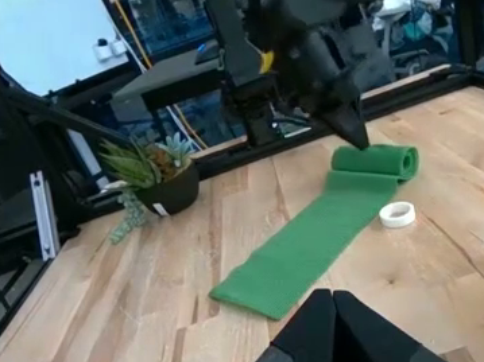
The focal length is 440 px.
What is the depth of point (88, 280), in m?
0.55
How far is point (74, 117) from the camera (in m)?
0.68
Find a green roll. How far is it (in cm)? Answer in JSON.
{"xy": [264, 285], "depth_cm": 41.7}
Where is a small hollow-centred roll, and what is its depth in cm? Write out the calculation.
Position in the image: (397, 213)
Edges: (379, 215), (414, 215)
Apparent size = 414 − 379 = 35 px
Physical size ≈ 3.5 cm
Depth = focal length × physical size / apparent size = 440 × 3.5 / 35 = 44.0 cm
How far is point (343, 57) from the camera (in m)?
0.45
